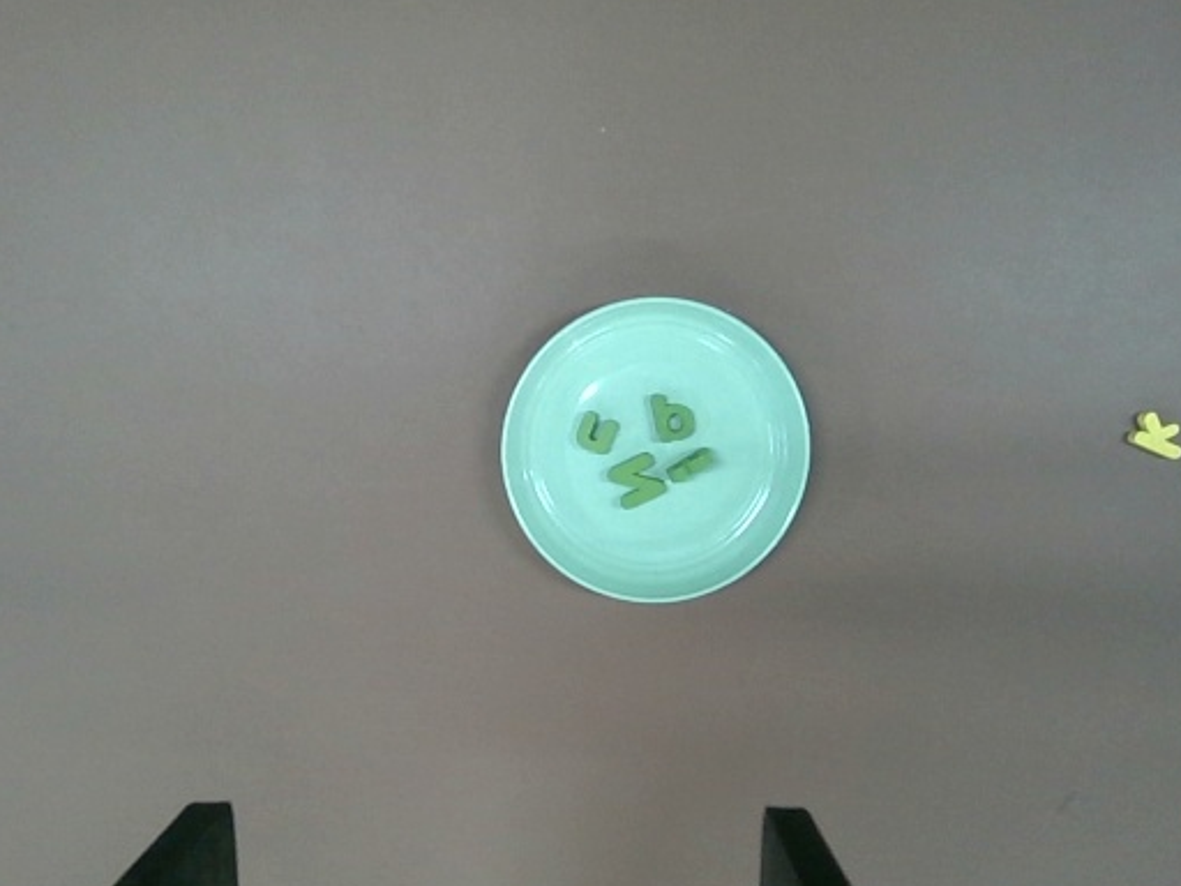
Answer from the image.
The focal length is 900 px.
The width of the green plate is 0.200 metres.
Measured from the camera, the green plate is 0.598 metres away.
